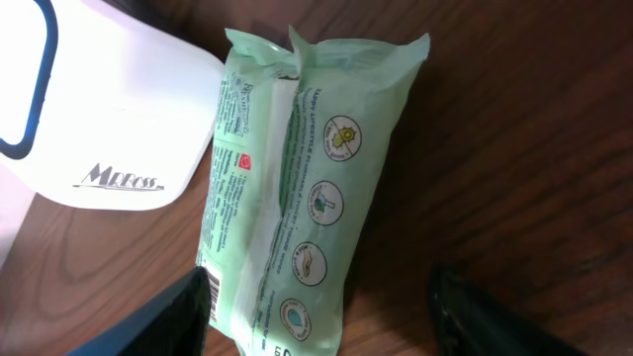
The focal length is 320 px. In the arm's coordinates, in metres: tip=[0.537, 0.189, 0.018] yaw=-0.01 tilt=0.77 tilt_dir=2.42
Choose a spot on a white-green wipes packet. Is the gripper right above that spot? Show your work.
White-green wipes packet: pixel (313, 102)
Where the gripper would land: (316, 292)
Gap right in the image: about 0.006 m
Gap up in the image: about 0.055 m
Image right, in the arm's axes = (cos(yaw), sin(yaw)) = (cos(-0.01), sin(-0.01)) = (1.000, -0.010)
Image up, in the arm's axes = (-sin(yaw), cos(yaw)) = (0.010, 1.000)
Move = gap right * image right + gap up * image up = 0.006 * (1.000, -0.010) + 0.055 * (0.010, 1.000) = (0.007, 0.055) m
Goal = tip + move = (0.537, 0.189) + (0.007, 0.055) = (0.544, 0.244) m
Length of the move = sqrt(0.007^2 + 0.055^2) = 0.055 m
Lined up (within 0.02 m)? 0.055 >= 0.02, so no
